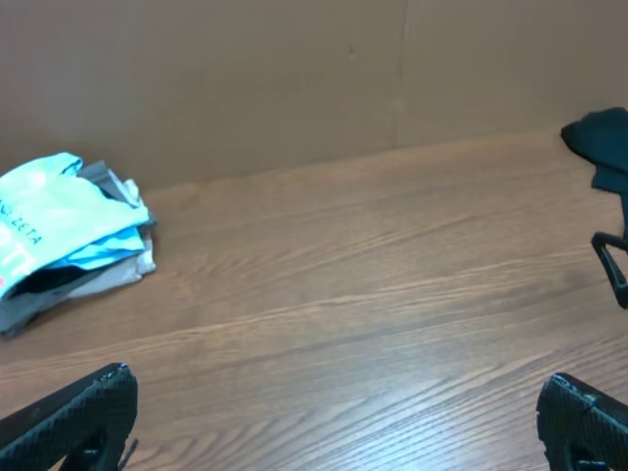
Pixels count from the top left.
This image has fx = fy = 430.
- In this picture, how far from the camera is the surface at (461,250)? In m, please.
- 0.694 m
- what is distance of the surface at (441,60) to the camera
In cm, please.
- 80.8 cm
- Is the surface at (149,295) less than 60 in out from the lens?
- Yes
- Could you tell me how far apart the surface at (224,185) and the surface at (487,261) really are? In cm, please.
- 53.0 cm
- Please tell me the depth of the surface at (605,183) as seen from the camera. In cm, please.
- 78.1 cm
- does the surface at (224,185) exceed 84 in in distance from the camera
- No
